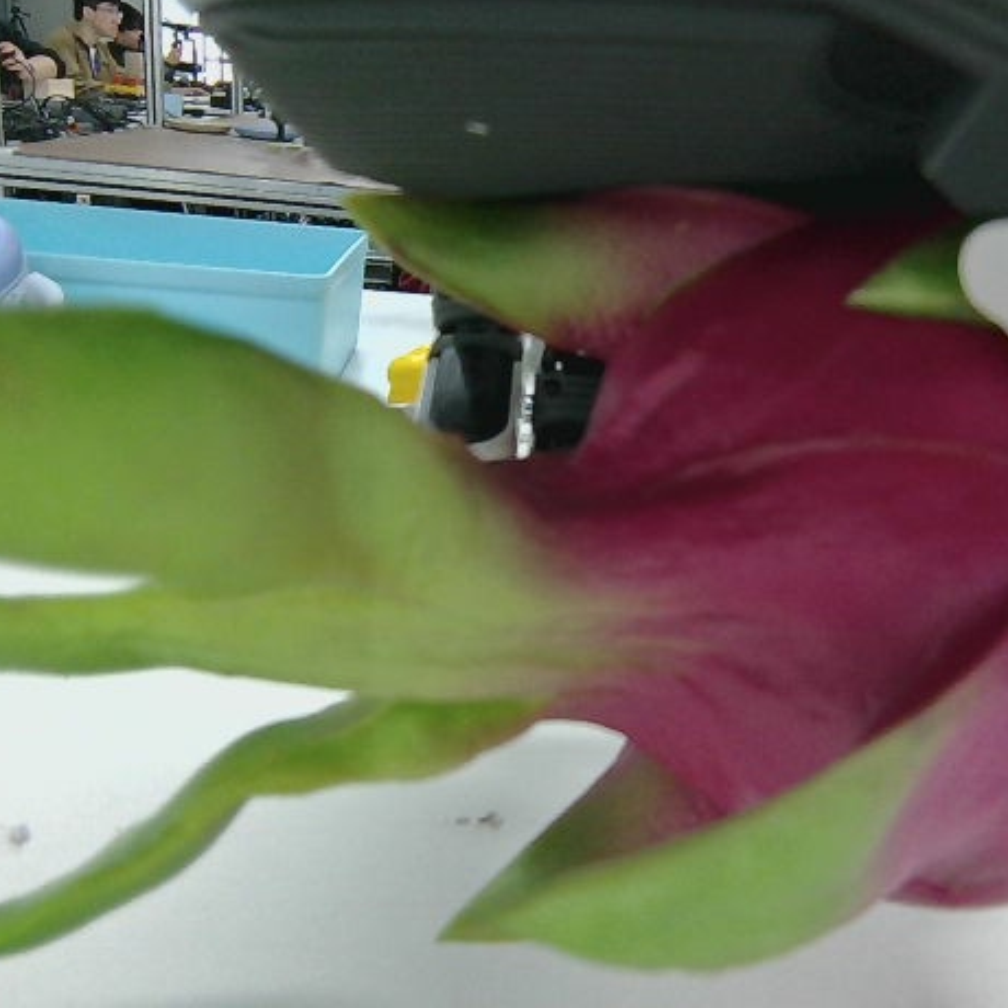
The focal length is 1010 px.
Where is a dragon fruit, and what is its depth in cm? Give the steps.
Location: (914, 651)
Endpoints: (604, 193), (604, 958)
Span in pixels = 958 - 193 = 765 px
Physical span ≈ 7.4 cm
Distance from the camera = focal length · physical span / span in pixels = 1010 · 7.4 / 765 = 9.8 cm
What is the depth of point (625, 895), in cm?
9.7
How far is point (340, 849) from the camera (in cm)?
22.1
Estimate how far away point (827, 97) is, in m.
0.078
